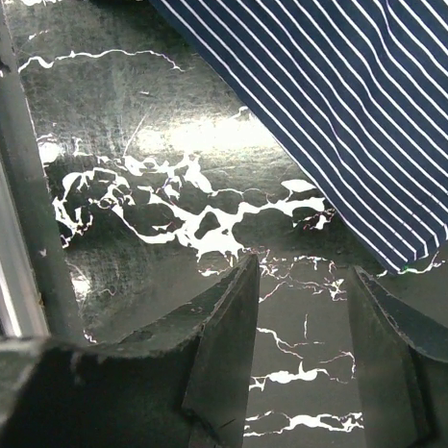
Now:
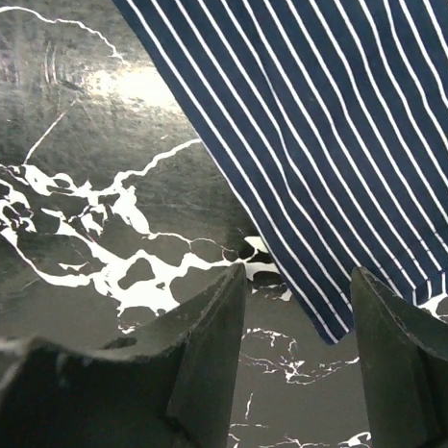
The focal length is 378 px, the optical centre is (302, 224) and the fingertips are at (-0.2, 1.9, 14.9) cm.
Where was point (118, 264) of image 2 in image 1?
[193, 220]
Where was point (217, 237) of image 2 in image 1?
[262, 185]
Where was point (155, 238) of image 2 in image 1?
[216, 195]
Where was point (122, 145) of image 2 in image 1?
[187, 129]
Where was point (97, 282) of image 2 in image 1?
[180, 236]
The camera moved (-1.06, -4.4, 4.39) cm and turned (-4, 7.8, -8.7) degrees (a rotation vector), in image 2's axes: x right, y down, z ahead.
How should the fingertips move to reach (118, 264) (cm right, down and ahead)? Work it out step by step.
Same point in image 1: (193, 220)
Lens distortion: small
Corrected for the turn = (193, 220) rotated by (4, -7.8, 8.7) degrees = (138, 171)
Shift in y = 171 - 264 = -93 px
Pixels from centre = 171 - 224 = -53 px
Depth = (focal length * move down - pixels from centre * move ahead) / shift = (378 * (-4.4) - (-53) * 4.39) / (-93) = (-1663.2 - (-232.67)) / (-93) = -1430.53 / (-93) = 15.4 cm
Right of the camera = (x - centre x) * depth / focal length = (118 - 302) * 15.4 / 378 = -7.5 cm
Down from the camera = (y - centre y) * depth / focal length = (264 - 224) * 15.4 / 378 = 1.6 cm
Offset = (right, down, depth) - fingertips = (-7.5, 1.6, 15.4) - (-0.2, 1.9, 14.9) = (-7.3, -0.3, 0.5) cm
Between the fingers? no
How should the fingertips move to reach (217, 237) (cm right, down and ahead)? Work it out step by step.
Same point in image 1: (262, 185)
Lens distortion: small
Corrected for the turn = (262, 185) rotated by (4, -7.8, 8.7) degrees = (217, 147)
Shift in y = 147 - 237 = -90 px
Pixels from centre = 147 - 224 = -77 px
Depth = (focal length * move down - pixels from centre * move ahead) / shift = (378 * (-4.4) - (-77) * 4.39) / (-90) = (-1663.2 - (-338.03)) / (-90) = -1325.17 / (-90) = 14.7 cm
Right of the camera = (x - centre x) * depth / focal length = (217 - 302) * 14.7 / 378 = -3.3 cm
Down from the camera = (y - centre y) * depth / focal length = (237 - 224) * 14.7 / 378 = 0.5 cm
Offset = (right, down, depth) - fingertips = (-3.3, 0.5, 14.7) - (-0.2, 1.9, 14.9) = (-3.1, -1.4, -0.2) cm
Between the fingers? maybe
